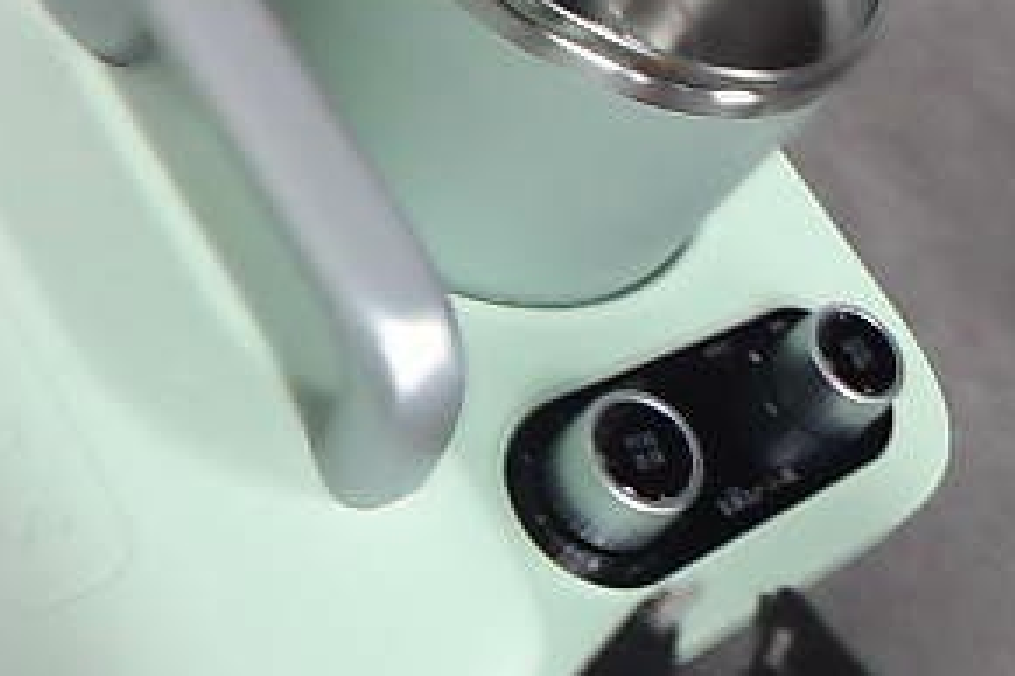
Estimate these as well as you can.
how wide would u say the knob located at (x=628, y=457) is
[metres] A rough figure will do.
Something like 0.04 m.
